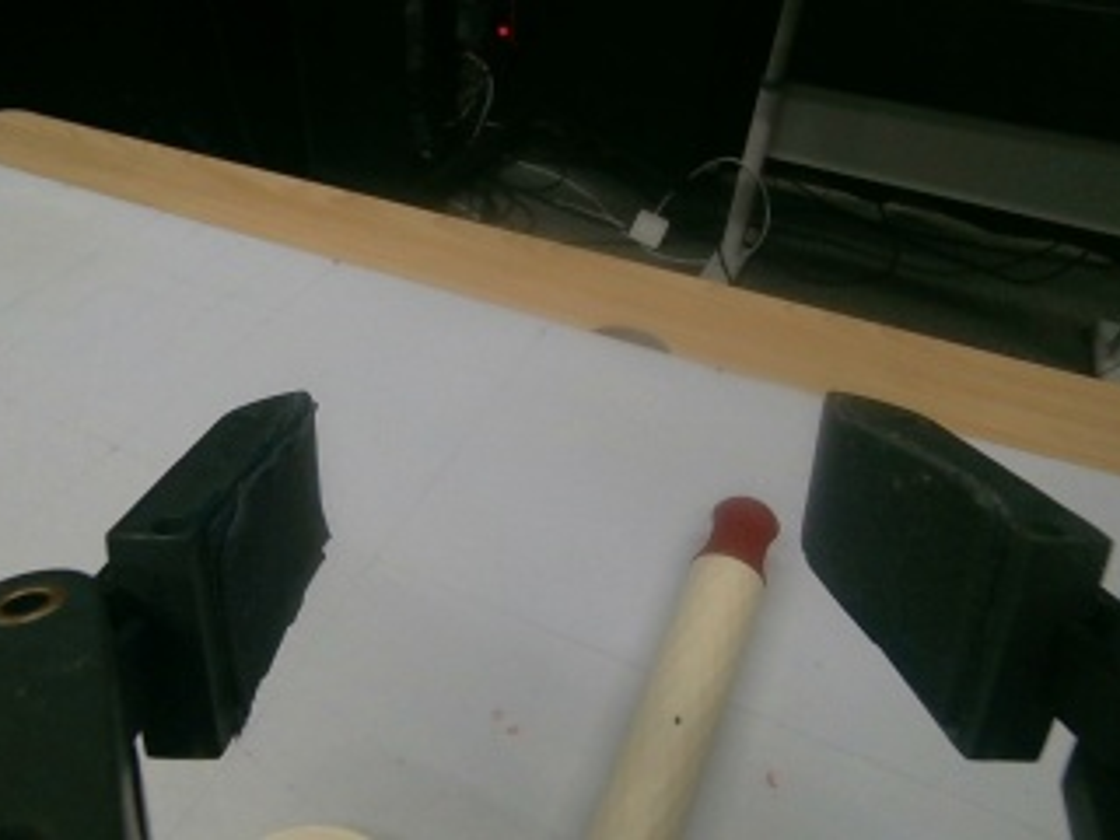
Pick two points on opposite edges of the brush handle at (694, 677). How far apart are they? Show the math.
Actual size ≈ 2.1 cm
Edges: (654, 663), (730, 690)
Size in pixels = sqrt((730 - 654)^2 + (690 - 663)^2) = 81 px
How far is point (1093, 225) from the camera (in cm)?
130.4
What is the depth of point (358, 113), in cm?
147.5
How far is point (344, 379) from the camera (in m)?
0.322
